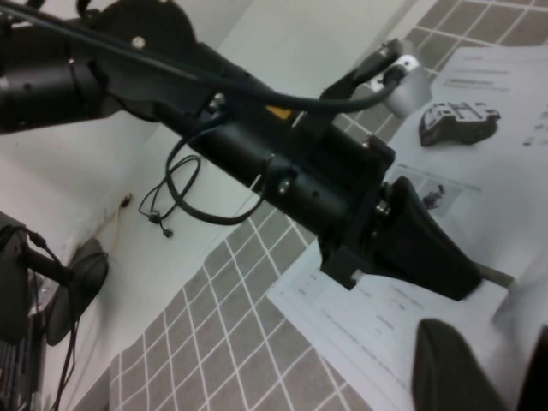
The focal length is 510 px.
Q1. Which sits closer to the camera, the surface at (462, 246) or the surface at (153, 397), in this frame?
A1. The surface at (462, 246).

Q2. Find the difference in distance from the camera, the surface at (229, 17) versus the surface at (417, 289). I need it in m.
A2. 0.800 m.

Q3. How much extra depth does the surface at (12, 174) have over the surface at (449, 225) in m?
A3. 0.887 m.

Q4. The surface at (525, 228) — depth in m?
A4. 0.305 m.

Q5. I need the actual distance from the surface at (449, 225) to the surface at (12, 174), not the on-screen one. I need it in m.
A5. 1.160 m.

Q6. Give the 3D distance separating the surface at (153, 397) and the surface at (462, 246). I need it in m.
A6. 0.355 m.

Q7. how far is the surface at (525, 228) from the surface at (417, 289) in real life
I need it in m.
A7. 0.076 m.

